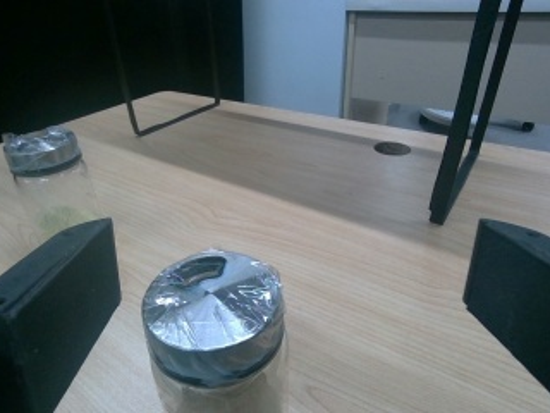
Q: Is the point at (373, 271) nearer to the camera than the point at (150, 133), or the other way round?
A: point at (373, 271)
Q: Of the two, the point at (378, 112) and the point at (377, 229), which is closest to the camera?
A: point at (377, 229)
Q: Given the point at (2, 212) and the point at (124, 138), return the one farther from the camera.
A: point at (124, 138)
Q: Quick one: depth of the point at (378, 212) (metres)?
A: 0.460
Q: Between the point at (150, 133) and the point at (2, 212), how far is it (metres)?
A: 0.319
